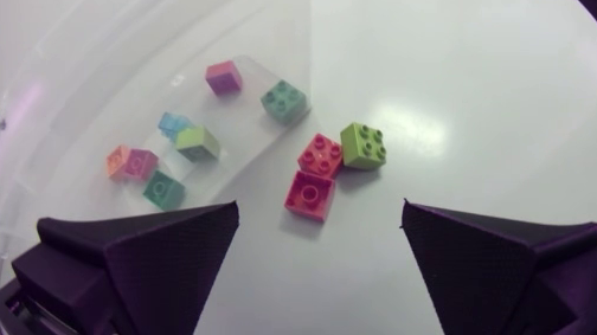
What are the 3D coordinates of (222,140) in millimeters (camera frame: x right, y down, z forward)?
(-60, -20, 204)

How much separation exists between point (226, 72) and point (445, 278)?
0.16 meters

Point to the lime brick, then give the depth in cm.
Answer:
(364, 145), 20.3 cm

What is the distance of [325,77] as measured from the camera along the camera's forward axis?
0.28 m

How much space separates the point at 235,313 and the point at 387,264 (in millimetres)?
134

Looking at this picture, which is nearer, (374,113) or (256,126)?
(256,126)

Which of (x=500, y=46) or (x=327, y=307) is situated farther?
(x=500, y=46)

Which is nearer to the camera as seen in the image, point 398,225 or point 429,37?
point 398,225

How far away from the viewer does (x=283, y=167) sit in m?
0.25

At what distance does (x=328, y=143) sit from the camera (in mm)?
227

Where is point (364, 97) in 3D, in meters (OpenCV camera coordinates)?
(0.067, -0.071, 0.260)

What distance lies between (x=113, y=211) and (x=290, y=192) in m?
0.14

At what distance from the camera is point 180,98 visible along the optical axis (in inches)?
5.63

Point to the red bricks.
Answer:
(310,194)

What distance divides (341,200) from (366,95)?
0.11 meters

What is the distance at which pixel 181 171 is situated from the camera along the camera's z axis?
191 mm

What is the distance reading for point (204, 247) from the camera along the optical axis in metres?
0.08

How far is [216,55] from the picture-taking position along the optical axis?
141 millimetres

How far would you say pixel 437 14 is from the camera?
294 millimetres
